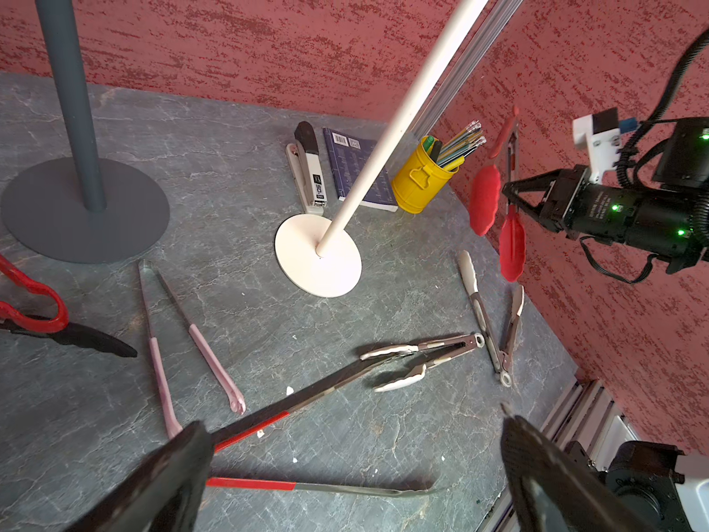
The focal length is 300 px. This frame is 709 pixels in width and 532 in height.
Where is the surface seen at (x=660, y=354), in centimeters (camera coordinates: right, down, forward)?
(59.0, 15.8, 57.0)

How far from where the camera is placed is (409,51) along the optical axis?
0.642 m

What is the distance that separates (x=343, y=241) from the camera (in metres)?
0.490

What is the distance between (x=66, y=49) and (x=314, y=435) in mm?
373

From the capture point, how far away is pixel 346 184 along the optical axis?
1.851 feet

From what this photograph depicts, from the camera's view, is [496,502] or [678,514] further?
[496,502]

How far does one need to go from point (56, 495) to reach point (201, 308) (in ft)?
0.552

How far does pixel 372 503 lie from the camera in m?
0.320

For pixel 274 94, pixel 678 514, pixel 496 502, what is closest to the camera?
pixel 678 514

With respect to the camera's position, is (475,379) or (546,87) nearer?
(475,379)

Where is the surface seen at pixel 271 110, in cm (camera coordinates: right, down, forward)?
(-16.2, -28.6, 58.5)

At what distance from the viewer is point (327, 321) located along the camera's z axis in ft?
1.328

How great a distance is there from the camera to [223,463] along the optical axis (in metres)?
0.278

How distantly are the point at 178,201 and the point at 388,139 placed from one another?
11.00 inches

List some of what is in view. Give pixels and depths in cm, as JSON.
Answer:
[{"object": "yellow cup", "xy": [418, 185], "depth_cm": 58.4}]

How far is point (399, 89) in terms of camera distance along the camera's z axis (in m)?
0.718

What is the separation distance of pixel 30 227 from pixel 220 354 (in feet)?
0.705

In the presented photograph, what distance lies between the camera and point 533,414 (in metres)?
0.507
